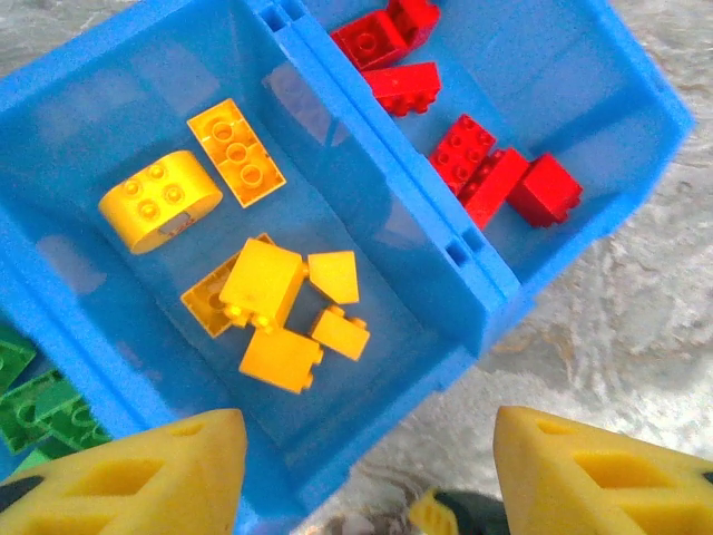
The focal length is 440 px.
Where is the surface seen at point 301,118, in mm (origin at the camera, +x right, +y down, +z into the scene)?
(-33, -81, 235)

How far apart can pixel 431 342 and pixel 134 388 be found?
0.586 feet

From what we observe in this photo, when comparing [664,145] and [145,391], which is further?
[664,145]

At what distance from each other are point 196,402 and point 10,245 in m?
0.100

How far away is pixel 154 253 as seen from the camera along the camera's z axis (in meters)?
0.279

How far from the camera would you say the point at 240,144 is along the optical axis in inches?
10.70

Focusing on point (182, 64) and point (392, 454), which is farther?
point (392, 454)

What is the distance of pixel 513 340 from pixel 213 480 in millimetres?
285

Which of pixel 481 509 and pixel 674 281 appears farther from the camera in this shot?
pixel 674 281

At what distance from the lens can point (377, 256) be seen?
0.949 feet

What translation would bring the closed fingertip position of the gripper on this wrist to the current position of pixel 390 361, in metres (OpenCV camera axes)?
(0.018, 0.029, 0.209)

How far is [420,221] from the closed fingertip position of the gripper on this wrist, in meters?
0.125

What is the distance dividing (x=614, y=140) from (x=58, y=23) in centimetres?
36.7

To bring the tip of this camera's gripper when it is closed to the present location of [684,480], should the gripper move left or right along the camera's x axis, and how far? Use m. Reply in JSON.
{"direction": "right", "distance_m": 0.044}

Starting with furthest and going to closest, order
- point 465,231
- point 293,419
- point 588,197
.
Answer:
1. point 588,197
2. point 293,419
3. point 465,231

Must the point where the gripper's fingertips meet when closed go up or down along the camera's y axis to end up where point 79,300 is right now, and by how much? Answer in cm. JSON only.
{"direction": "up", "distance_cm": 2.2}

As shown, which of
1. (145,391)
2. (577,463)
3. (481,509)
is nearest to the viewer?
(577,463)

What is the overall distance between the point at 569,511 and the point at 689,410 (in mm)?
381

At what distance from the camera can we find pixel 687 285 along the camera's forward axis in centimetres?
35.9

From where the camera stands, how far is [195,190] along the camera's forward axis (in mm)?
251

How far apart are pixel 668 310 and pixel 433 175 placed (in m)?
0.275

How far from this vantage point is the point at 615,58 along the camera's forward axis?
24.0 cm

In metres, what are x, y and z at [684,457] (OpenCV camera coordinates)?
(0.050, 0.029, 0.067)

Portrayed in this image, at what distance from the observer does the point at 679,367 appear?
35.1 centimetres

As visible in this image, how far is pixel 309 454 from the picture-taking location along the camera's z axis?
274 mm

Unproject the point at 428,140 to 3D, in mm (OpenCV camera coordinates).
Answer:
(49, -94, 323)

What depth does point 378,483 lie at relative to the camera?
0.973ft
